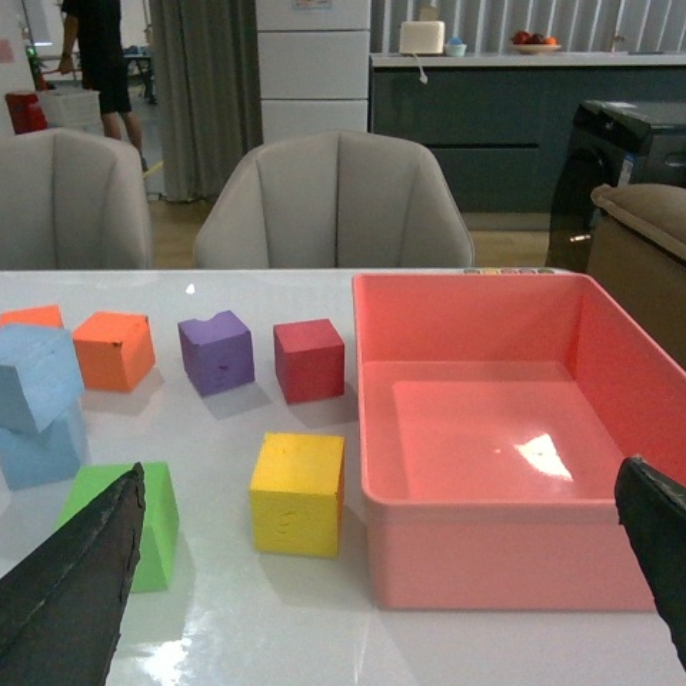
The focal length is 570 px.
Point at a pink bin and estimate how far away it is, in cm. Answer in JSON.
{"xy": [483, 523], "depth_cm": 31.2}
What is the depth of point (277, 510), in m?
0.385
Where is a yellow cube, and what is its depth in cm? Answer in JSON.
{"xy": [297, 493], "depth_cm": 37.5}
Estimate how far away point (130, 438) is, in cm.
53.0
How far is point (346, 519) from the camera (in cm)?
43.5
